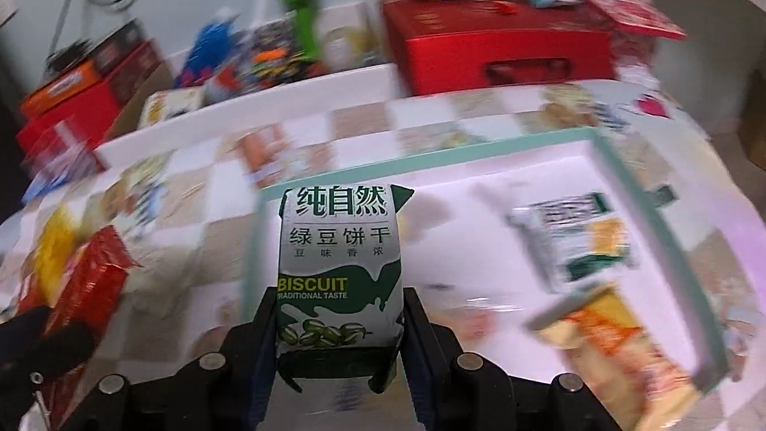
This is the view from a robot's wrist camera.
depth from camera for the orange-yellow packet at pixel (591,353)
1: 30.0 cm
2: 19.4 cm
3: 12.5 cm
3: 12.5 cm
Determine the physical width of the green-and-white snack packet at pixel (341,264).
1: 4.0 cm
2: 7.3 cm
1: 4.0 cm
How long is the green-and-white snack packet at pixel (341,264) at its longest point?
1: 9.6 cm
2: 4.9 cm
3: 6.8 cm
3: 6.8 cm
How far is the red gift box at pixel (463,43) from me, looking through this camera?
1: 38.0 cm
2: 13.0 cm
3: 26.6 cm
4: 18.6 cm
1: 38.0 cm
